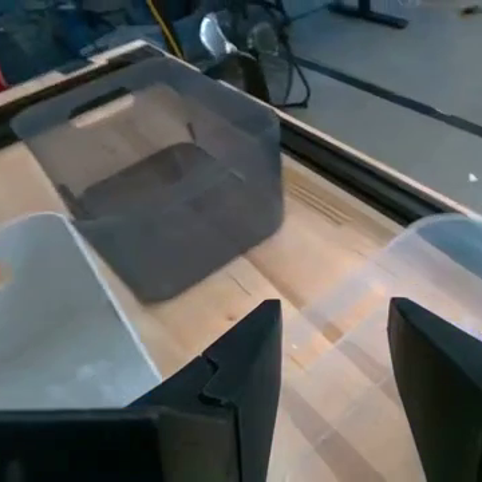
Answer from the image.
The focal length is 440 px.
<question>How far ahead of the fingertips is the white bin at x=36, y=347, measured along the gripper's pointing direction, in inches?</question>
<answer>4.9 in</answer>
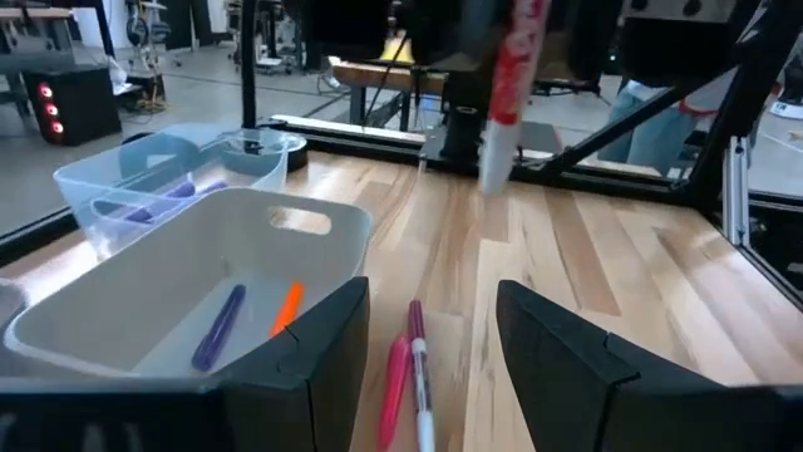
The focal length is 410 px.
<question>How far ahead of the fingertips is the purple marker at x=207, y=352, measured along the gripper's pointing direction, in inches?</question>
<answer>5.4 in</answer>
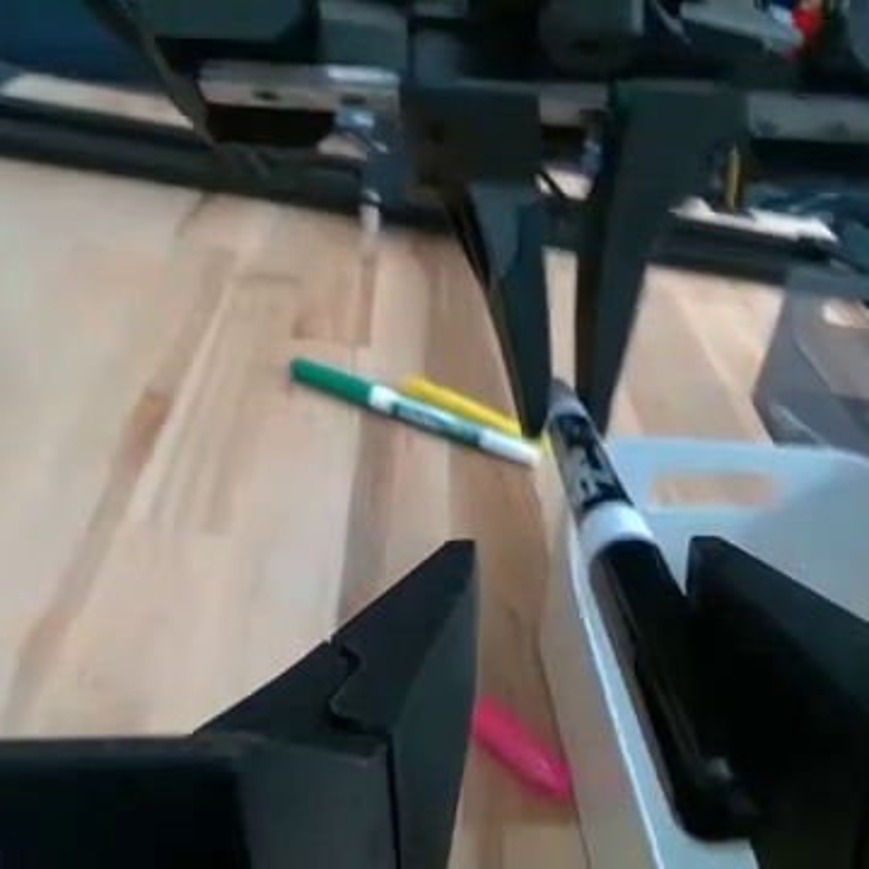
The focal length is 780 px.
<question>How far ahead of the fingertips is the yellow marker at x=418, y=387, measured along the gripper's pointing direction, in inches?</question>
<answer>11.6 in</answer>
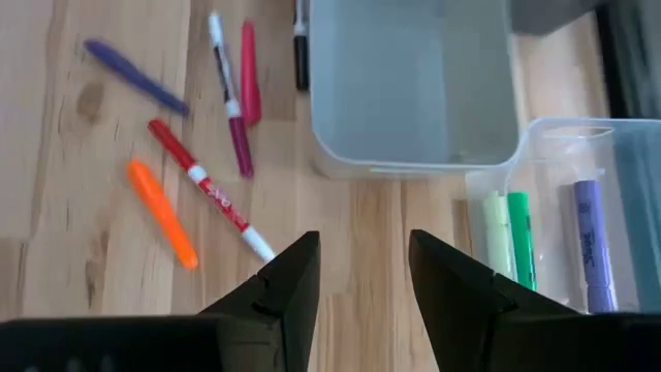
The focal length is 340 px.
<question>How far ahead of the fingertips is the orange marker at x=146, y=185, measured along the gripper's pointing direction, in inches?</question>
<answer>4.9 in</answer>
